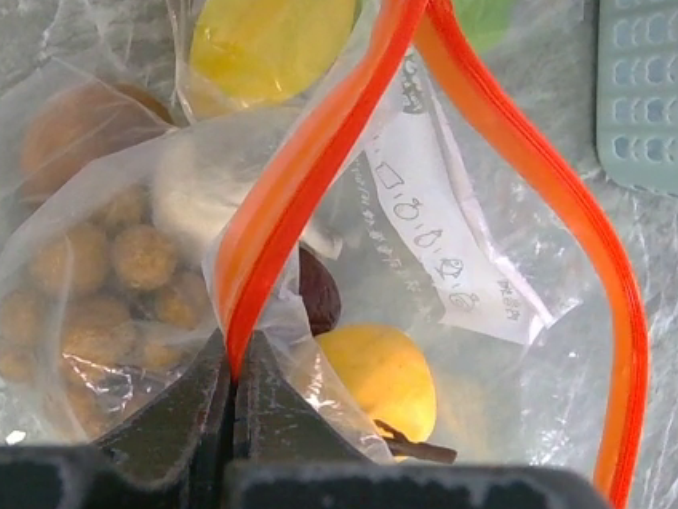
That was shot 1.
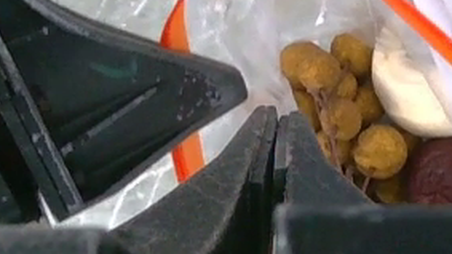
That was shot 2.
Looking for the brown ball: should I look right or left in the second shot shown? right
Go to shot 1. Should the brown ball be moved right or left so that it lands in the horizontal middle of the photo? right
